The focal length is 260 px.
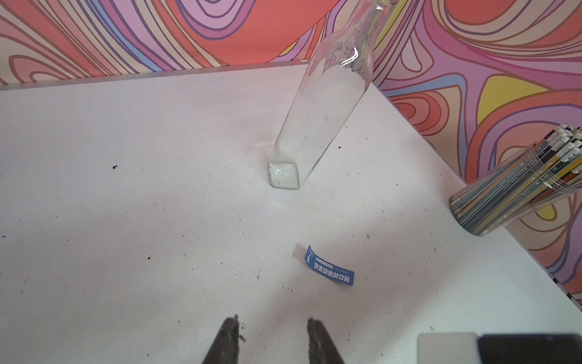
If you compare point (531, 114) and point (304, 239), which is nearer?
point (304, 239)

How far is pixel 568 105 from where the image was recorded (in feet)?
1.634

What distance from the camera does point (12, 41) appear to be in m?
0.310

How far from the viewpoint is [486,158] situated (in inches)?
24.08

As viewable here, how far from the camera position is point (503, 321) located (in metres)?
0.410

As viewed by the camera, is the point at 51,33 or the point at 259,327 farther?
the point at 51,33

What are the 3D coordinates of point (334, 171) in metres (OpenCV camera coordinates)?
(0.073, -0.017, 0.457)

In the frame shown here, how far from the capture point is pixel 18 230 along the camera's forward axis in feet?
0.784

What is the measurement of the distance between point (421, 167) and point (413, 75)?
266mm

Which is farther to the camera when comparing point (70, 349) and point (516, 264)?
point (516, 264)

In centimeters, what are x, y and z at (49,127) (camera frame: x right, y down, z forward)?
(-31.3, -6.6, 30.8)

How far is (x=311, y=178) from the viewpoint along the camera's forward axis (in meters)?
0.430

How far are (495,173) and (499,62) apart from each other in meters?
0.243

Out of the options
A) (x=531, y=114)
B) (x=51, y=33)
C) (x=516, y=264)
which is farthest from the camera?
(x=531, y=114)

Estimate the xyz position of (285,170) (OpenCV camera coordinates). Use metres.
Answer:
(-0.010, -0.016, 0.393)

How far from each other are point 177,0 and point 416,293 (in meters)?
0.552

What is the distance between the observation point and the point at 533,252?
0.590 metres

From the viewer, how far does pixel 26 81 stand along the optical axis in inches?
13.57

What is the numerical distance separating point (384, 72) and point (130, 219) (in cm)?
71.7

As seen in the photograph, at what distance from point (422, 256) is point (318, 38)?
51.5 cm

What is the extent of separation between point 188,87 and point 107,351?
373 mm

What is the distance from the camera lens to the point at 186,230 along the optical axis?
12.02 inches

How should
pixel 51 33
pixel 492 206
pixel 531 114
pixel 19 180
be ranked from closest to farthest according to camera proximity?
pixel 19 180 → pixel 51 33 → pixel 492 206 → pixel 531 114
